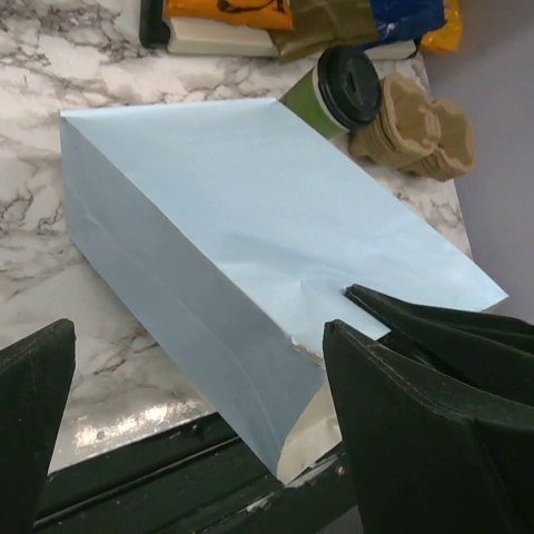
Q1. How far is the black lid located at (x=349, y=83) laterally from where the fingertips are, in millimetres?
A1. Estimate: 142 mm to the right.

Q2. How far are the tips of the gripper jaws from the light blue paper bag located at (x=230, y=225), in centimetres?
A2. 9.4 cm, roughly.

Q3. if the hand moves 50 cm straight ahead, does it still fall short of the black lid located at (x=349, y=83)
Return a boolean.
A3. False

